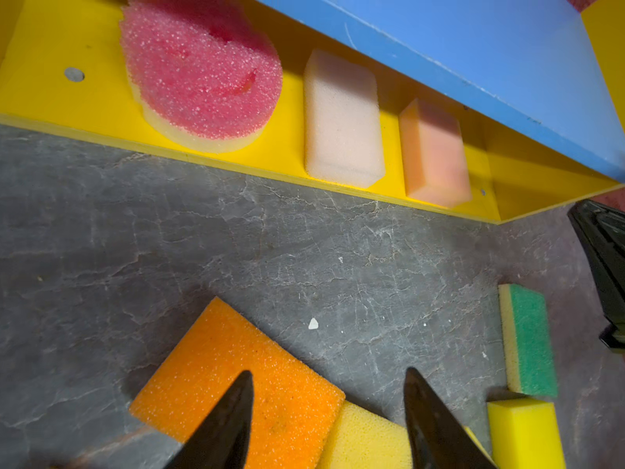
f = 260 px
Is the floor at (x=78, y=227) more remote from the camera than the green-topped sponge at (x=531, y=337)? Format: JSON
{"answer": false}
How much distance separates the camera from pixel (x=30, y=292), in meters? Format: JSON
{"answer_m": 0.157}
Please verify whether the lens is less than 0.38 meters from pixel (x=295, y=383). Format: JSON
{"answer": true}
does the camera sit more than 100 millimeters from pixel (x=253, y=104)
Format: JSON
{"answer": true}
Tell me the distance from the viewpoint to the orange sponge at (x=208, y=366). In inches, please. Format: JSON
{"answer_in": 6.6}
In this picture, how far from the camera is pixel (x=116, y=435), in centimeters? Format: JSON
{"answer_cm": 15.8}
